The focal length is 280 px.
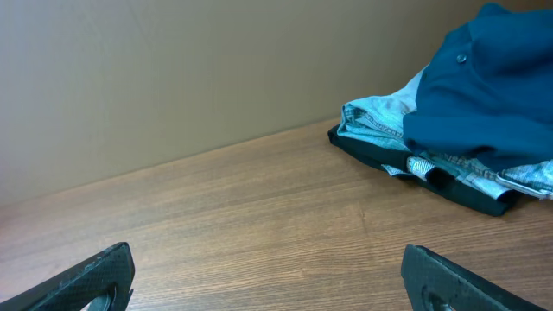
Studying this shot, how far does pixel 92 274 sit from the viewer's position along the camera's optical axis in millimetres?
72

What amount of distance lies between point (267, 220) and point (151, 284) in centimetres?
16.3

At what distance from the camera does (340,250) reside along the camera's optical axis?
0.303 metres

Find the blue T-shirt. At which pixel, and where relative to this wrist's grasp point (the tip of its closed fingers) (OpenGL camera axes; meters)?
(484, 95), offset (0.211, 0.094, -0.183)

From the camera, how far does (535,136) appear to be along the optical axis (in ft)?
0.773

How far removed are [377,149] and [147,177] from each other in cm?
49.8

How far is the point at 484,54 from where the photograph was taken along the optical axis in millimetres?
277

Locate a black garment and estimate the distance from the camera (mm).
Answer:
(449,186), 309 mm

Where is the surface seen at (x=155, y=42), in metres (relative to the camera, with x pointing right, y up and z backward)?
(-0.225, 0.214, -0.532)

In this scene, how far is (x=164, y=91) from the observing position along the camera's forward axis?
0.582 m

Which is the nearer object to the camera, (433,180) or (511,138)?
(511,138)

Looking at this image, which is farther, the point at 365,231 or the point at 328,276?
the point at 365,231

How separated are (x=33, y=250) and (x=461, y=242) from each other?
66.8 centimetres

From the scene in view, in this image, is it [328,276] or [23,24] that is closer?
[328,276]

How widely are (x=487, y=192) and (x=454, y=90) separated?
11.1 centimetres

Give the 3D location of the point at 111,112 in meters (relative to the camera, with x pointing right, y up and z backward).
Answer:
(-0.355, 0.092, -0.611)

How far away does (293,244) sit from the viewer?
331 mm

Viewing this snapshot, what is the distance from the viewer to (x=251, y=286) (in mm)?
298

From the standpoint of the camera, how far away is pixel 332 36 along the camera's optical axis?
0.521 meters
